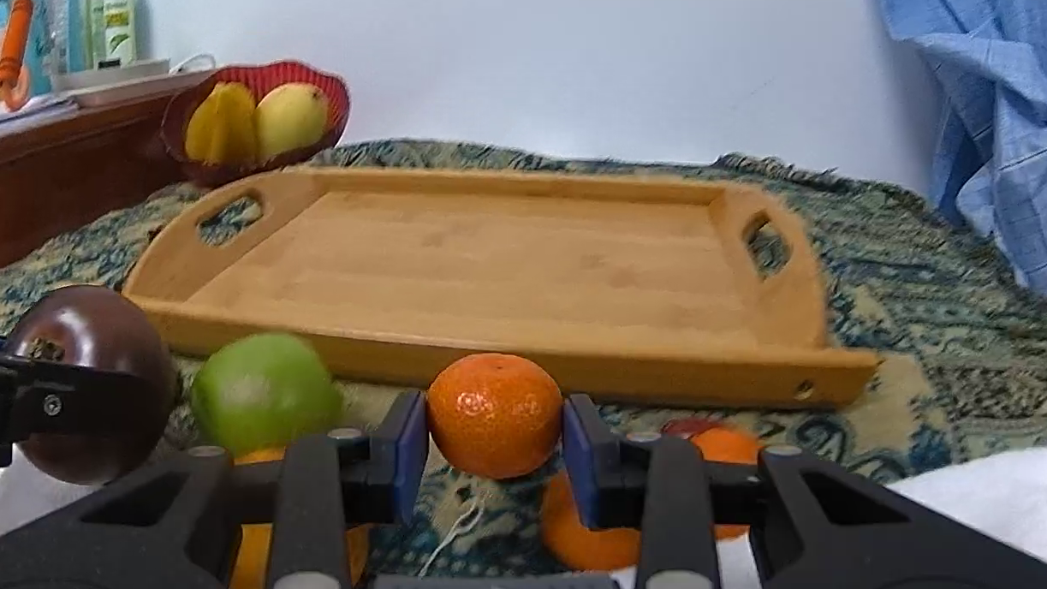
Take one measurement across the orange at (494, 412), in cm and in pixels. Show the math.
Real size ≈ 2.8 cm
Edge pixels: (494, 353), (494, 478)
Size in the image = 478 - 353 = 125 px
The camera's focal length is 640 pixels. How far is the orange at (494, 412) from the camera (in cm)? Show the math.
Depth = focal length × real size / size in the image = 640 × 2.8 / 125 = 14.3 cm
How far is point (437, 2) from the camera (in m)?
0.802
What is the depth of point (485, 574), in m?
0.185
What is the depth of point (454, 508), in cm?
21.1
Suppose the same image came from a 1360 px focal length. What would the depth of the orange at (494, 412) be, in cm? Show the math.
Depth = focal length × real size / size in the image = 1360 × 2.8 / 125 = 30.5 cm
